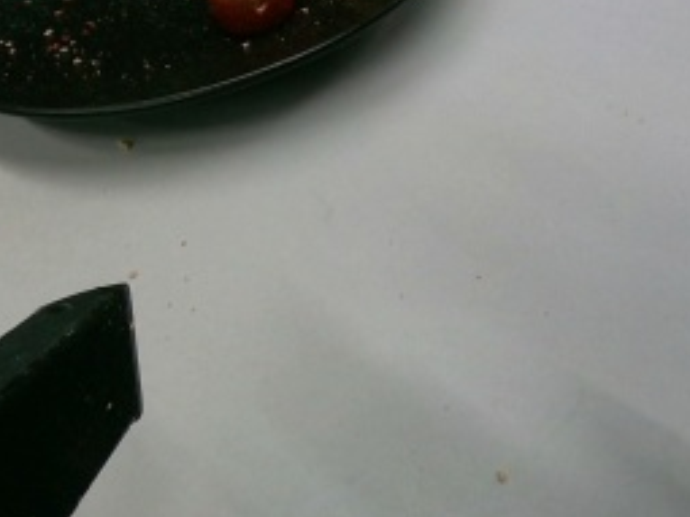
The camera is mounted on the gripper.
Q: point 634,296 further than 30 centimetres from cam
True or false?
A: false
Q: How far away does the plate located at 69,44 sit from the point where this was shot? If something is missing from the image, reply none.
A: roughly 20.6 centimetres
